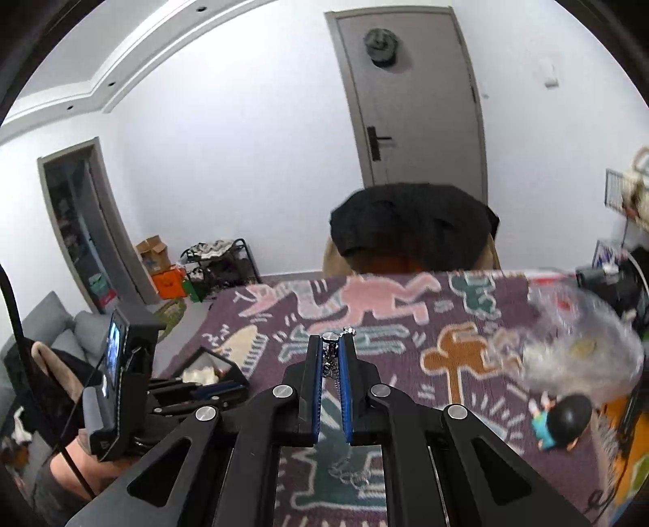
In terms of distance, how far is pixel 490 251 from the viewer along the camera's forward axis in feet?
1.904

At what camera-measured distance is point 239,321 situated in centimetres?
55.5

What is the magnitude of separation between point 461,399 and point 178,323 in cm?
228.5

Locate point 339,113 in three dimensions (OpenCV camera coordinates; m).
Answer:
(0.070, -1.082, 1.371)

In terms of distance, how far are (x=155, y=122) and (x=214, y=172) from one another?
86.2 cm

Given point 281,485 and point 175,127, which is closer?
point 281,485

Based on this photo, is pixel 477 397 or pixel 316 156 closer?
pixel 477 397

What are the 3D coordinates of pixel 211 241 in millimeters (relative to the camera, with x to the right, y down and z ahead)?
(-1055, -344, 2065)

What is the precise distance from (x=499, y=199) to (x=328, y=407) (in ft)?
5.266

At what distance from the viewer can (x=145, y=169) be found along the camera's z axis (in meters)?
1.748

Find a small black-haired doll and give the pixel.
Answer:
[564, 422]

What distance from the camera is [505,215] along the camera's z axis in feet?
3.999

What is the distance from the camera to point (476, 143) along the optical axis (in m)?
1.283

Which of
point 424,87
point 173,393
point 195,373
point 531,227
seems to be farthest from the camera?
point 424,87

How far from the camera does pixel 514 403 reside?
24.5 centimetres

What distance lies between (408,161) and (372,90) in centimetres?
54.3

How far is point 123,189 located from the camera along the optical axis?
6.109ft

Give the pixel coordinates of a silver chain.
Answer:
(333,367)

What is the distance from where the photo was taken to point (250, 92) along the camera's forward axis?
4.400 ft
